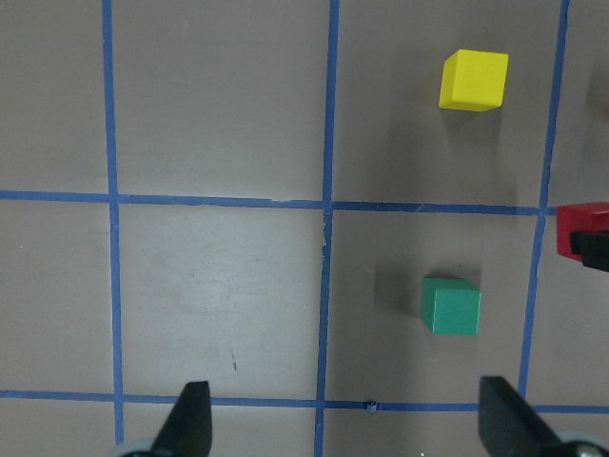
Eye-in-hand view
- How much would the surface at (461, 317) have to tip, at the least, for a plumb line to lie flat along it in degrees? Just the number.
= 89
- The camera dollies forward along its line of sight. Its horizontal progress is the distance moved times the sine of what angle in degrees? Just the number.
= 8
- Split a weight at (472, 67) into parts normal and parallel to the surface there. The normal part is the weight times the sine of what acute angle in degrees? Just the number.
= 88
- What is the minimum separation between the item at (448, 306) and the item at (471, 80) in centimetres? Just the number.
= 18
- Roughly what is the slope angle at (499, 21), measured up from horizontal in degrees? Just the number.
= 0
